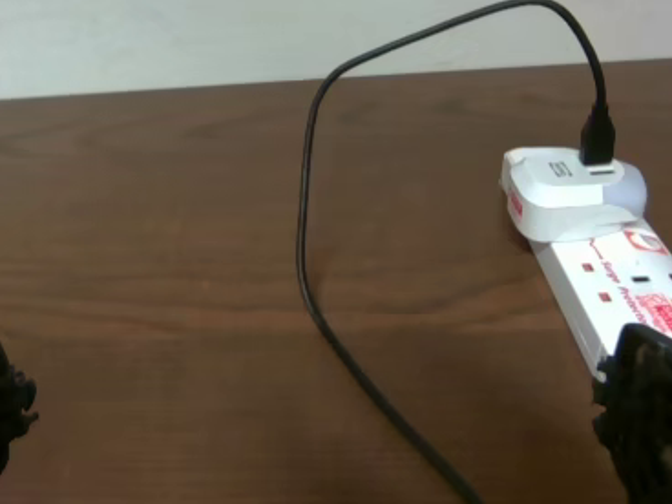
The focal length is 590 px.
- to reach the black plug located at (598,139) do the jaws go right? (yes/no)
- yes
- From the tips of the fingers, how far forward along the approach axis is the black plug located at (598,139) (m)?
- 0.234 meters
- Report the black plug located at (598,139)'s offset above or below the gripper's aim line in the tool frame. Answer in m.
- down 0.048 meters
